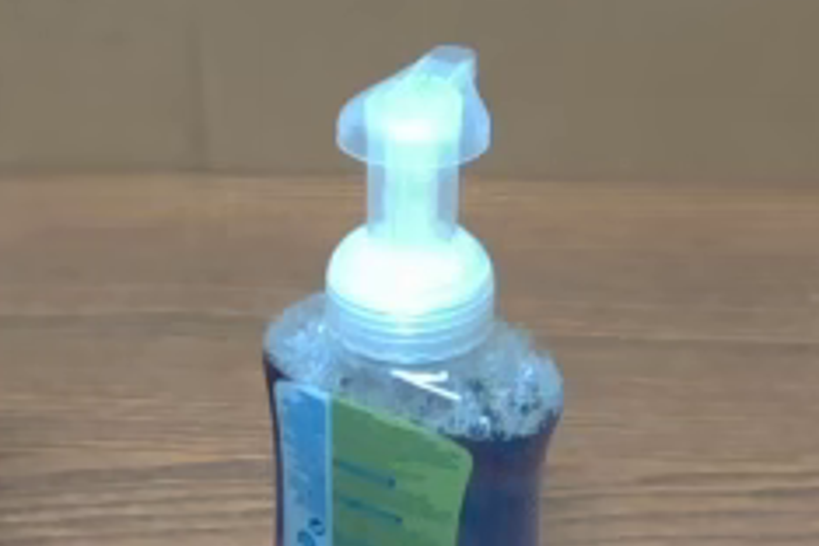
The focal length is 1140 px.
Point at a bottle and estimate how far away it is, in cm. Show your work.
Position in the image: (414, 386)
Opposite edges: (267, 376), (558, 376)
Apparent span = 558 − 267 = 291 px
Real span ≈ 7.5 cm
Distance from the camera = focal length × real span / apparent span = 1140 × 7.5 / 291 = 29.4 cm
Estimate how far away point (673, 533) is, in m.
0.38
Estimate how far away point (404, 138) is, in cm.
26.1
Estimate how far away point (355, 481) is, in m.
0.29
